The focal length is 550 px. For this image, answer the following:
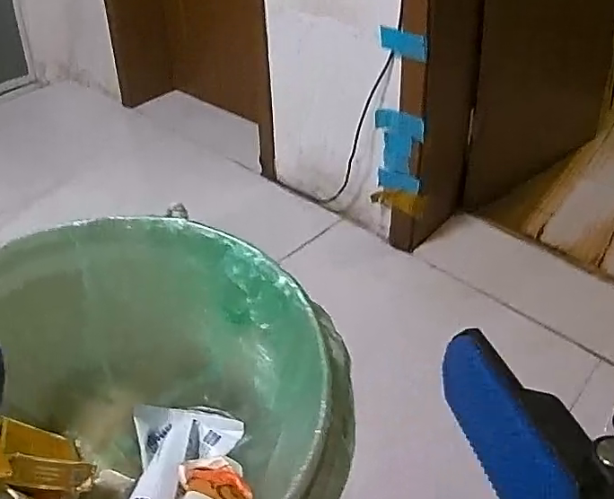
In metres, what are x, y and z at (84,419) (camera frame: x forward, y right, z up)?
(0.366, -0.155, -0.128)

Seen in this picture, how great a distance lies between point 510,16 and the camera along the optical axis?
1.25 m

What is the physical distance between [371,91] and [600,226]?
2.687 ft

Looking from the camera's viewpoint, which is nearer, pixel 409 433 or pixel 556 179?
pixel 409 433

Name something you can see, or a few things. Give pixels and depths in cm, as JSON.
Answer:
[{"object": "green-lined bin", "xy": [279, 284], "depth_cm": 29.2}]

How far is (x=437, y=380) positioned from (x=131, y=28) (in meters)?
1.72

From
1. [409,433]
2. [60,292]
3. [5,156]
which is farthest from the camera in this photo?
[5,156]

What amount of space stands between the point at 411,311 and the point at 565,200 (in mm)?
703

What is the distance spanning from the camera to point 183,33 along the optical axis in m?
2.02

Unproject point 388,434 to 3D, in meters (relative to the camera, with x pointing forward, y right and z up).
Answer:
(1.027, 0.164, -0.360)

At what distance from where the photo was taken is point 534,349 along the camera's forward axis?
3.797 ft

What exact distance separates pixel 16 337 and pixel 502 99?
4.456ft

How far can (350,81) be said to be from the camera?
1281mm

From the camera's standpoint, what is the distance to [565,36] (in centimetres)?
144.7

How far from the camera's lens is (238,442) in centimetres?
36.4

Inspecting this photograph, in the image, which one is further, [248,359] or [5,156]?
[5,156]

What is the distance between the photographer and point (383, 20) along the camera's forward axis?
1.12 meters

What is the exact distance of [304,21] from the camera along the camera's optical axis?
128.0cm
